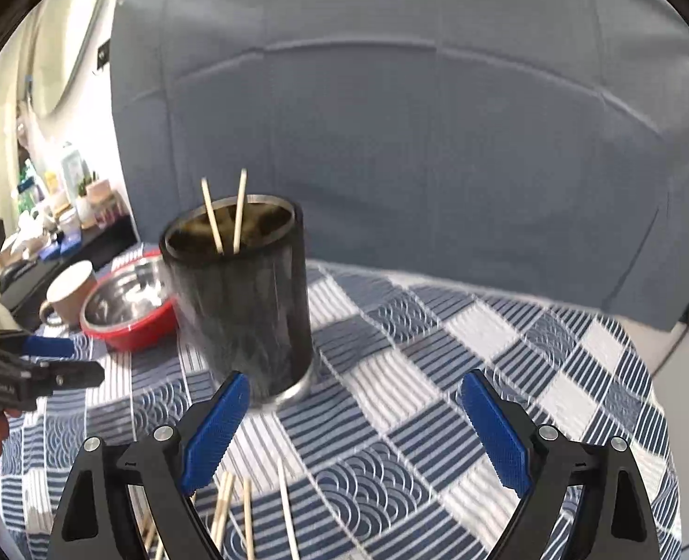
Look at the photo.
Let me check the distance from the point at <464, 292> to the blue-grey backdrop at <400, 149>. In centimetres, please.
Around 21.2 centimeters.
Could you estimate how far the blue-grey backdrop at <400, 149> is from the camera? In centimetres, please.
Around 30.7 centimeters.
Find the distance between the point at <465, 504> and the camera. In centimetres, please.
Around 15.9 centimeters.
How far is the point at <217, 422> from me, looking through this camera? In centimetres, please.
Around 7.8 centimeters.
